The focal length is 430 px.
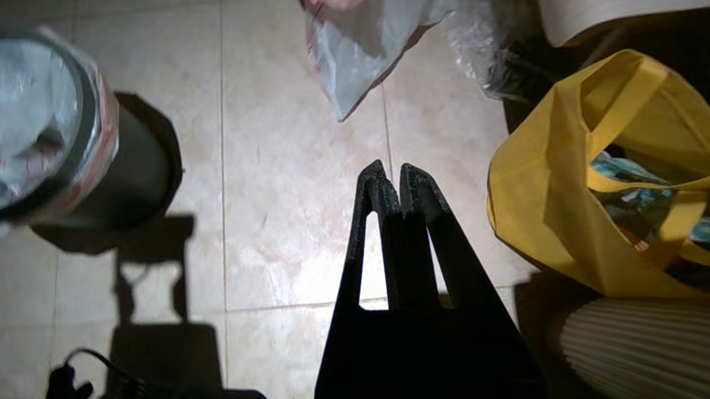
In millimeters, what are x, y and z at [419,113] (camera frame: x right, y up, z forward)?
(117, 157, 772)

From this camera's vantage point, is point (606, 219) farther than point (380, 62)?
No

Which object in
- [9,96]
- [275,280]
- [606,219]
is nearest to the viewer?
[606,219]

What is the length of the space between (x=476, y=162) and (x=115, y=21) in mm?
775

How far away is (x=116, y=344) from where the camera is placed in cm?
73.6

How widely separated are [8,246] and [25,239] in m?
0.032

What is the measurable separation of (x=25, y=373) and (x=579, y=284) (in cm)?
94.6

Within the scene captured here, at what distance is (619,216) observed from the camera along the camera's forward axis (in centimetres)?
54.2

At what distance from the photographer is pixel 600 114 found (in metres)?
0.476

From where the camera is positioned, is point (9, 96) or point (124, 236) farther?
point (124, 236)

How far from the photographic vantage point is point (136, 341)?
0.734 m

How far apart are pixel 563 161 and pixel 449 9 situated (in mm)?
461

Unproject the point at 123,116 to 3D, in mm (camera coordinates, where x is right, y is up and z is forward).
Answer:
(-347, 124, 642)

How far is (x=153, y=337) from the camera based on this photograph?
2.408 ft

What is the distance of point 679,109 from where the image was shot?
0.402 metres

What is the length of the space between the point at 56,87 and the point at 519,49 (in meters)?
0.717

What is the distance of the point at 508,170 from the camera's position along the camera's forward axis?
64.0cm

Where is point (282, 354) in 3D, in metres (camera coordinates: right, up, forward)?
(-0.120, -0.256, 0.709)

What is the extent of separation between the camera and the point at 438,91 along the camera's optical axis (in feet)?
2.550

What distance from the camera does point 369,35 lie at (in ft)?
2.340

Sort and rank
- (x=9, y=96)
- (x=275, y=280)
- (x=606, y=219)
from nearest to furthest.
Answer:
(x=606, y=219)
(x=9, y=96)
(x=275, y=280)

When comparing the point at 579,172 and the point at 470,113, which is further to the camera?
the point at 470,113

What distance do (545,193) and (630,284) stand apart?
0.531 ft
